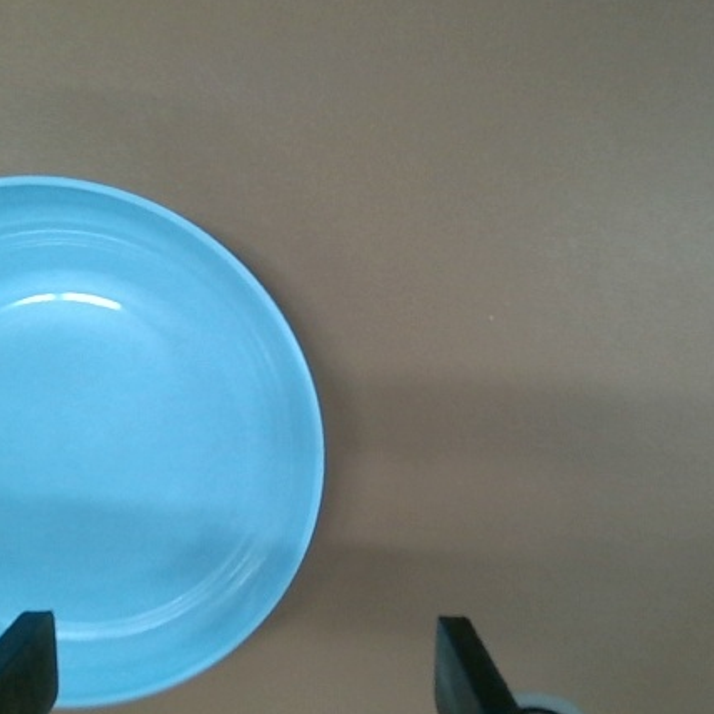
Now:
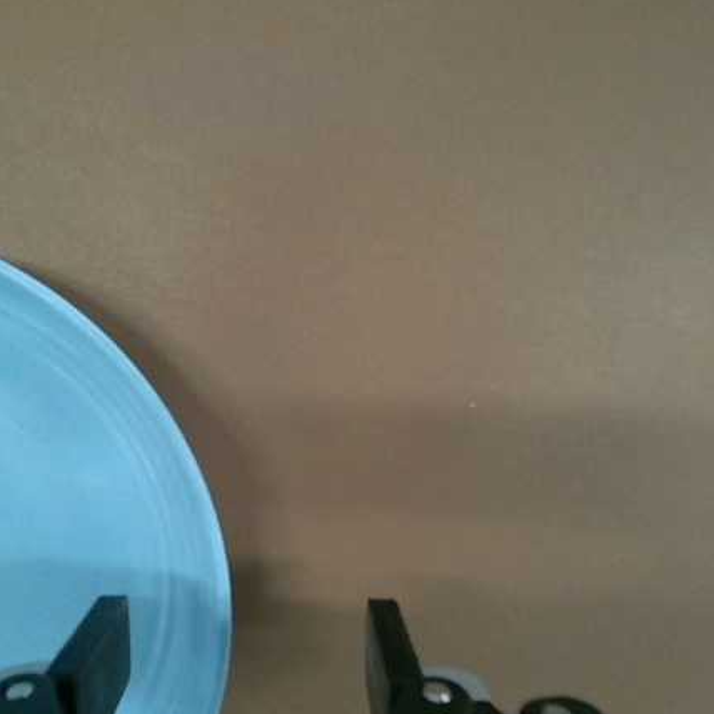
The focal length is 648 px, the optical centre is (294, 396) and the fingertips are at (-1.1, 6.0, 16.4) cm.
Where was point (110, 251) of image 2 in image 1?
[229, 203]
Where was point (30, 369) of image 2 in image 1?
[176, 290]
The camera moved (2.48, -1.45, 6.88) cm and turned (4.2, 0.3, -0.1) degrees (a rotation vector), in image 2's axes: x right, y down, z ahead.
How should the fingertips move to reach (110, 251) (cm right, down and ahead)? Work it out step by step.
Same point in image 1: (229, 203)
Lens distortion: small
Corrected for the turn = (229, 203) rotated by (-4.2, -0.3, 0.1) degrees = (227, 253)
Parallax in x = 227 - 110 = 117 px
Pixels from centre = 227 - 294 = -67 px
Depth = (focal length * move right - pixels from centre * move ahead) / parallax = (648 * 2.48 - (-67) * 6.88) / 117 = (1607.04 - (-460.96)) / 117 = 2068 / 117 = 17.7 cm
Right of the camera = (x - centre x) * depth / focal length = (110 - 294) * 17.7 / 648 = -5.0 cm
Down from the camera = (y - centre y) * depth / focal length = (251 - 396) * 17.7 / 648 = -4.0 cm
Offset = (right, down, depth) - fingertips = (-5.0, -4.0, 17.7) - (-1.1, 6.0, 16.4) = (-3.9, -10.0, 1.3) cm
If I closed now, would that point be between the fingertips? no
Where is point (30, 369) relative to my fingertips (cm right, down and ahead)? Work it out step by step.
Same point in image 1: (176, 290)
Lens distortion: small
Corrected for the turn = (176, 290) rotated by (-4.2, -0.3, 0.1) degrees = (174, 338)
Parallax in x = 174 - 30 = 144 px
Pixels from centre = 174 - 294 = -120 px
Depth = (focal length * move right - pixels from centre * move ahead) / parallax = (648 * 2.48 - (-120) * 6.88) / 144 = (1607.04 - (-825.6)) / 144 = 2432.64 / 144 = 16.9 cm
Right of the camera = (x - centre x) * depth / focal length = (30 - 294) * 16.9 / 648 = -6.9 cm
Down from the camera = (y - centre y) * depth / focal length = (369 - 396) * 16.9 / 648 = -0.7 cm
Offset = (right, down, depth) - fingertips = (-6.9, -0.7, 16.9) - (-1.1, 6.0, 16.4) = (-5.8, -6.7, 0.5) cm
If I closed now, would that point be between the fingertips? no
